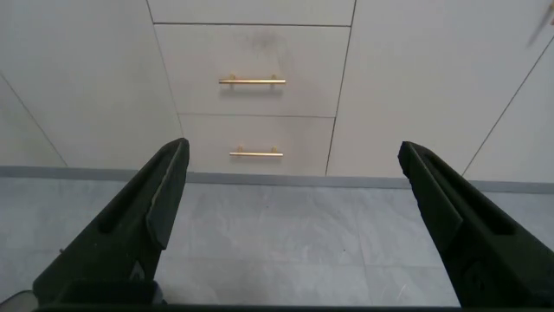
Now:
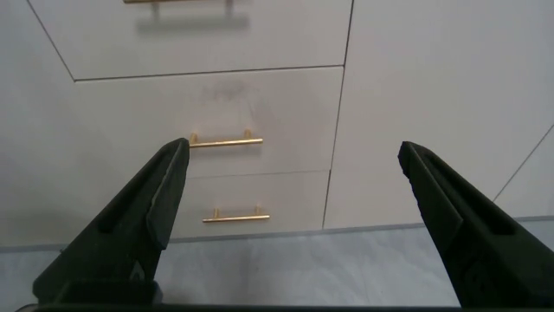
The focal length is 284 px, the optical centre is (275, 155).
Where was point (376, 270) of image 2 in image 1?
[366, 213]
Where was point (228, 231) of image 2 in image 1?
[247, 171]
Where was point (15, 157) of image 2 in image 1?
[99, 82]
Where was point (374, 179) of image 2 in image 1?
[370, 132]
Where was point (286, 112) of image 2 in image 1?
[305, 61]
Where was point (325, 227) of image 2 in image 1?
[328, 173]
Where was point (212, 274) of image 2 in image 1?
[231, 204]
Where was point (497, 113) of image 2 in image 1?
[469, 78]
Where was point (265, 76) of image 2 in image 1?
[291, 30]
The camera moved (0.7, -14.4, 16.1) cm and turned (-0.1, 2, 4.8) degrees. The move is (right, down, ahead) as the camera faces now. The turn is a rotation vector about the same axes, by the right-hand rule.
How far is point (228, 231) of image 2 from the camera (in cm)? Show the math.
In image 1: (247, 171)
Lens distortion: small
Without the rotation = (247, 171) rotated by (0.1, -2, -4.8) degrees = (238, 173)
Shift in y = 173 - 231 = -58 px
Pixels from centre = 173 - 155 = 18 px
Depth = (focal length * move down - pixels from centre * move ahead) / shift = (284 * (-14.4) - 18 * 16.1) / (-58) = (-4089.6 - 289.8) / (-58) = -4379.4 / (-58) = 75.5 cm
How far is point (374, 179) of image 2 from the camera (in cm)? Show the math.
In image 1: (370, 132)
Lens distortion: small
Without the rotation = (370, 132) rotated by (0.1, -2, -4.8) degrees = (357, 124)
Shift in y = 124 - 179 = -55 px
Pixels from centre = 124 - 155 = -31 px
Depth = (focal length * move down - pixels from centre * move ahead) / shift = (284 * (-14.4) - (-31) * 16.1) / (-55) = (-4089.6 - (-499.1)) / (-55) = -3590.5 / (-55) = 65.3 cm
